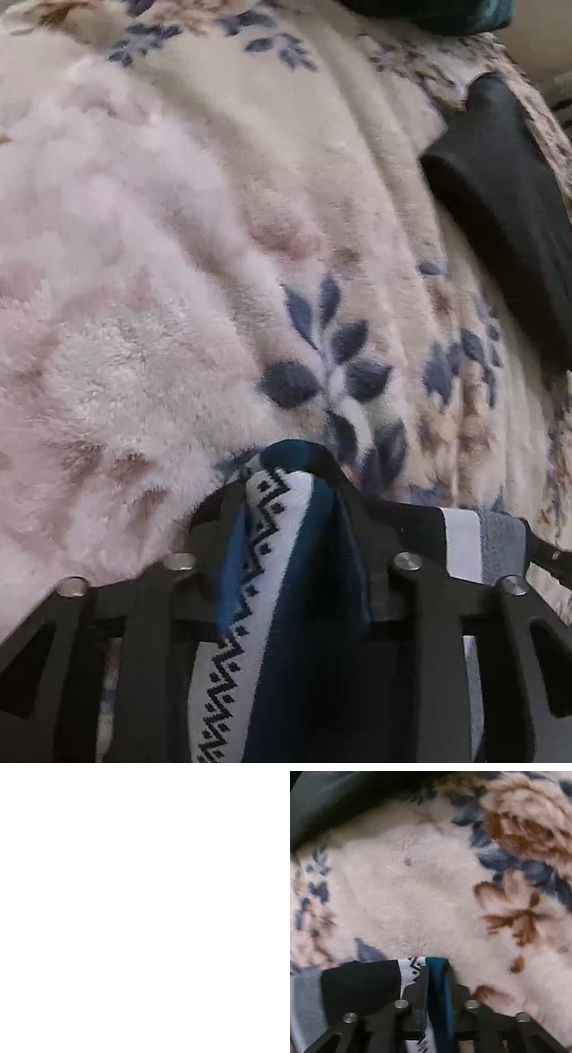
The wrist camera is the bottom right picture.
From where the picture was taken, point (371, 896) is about 5.9 inches away.
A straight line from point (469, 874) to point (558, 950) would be 3.6 inches long.
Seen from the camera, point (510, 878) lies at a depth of 4.4 inches.
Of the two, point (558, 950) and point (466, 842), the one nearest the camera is point (558, 950).
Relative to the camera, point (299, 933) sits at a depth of 7.3 inches.
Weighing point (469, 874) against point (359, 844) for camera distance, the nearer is point (469, 874).
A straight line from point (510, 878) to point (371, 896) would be 4.7 inches long.
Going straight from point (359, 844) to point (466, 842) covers 4.5 inches.
